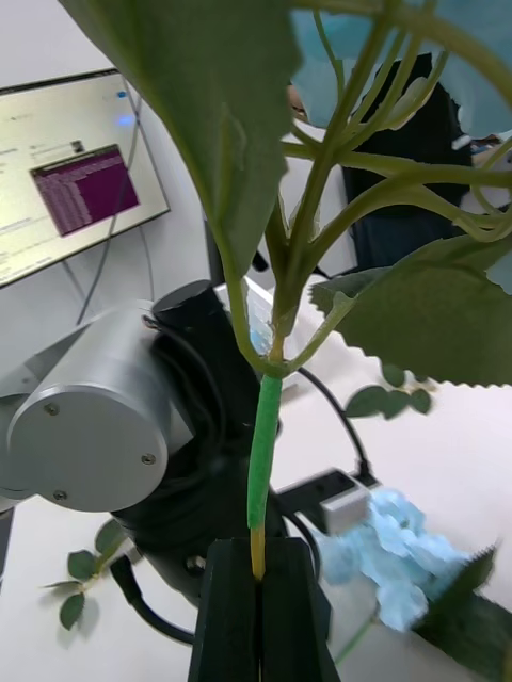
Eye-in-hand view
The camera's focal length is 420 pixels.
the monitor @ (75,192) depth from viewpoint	171.0 centimetres
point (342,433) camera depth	59.1 centimetres
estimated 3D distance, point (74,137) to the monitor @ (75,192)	21.1 centimetres
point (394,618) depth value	30.3 centimetres
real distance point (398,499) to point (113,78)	194.3 centimetres
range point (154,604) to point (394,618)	27.6 centimetres
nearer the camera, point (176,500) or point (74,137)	point (176,500)
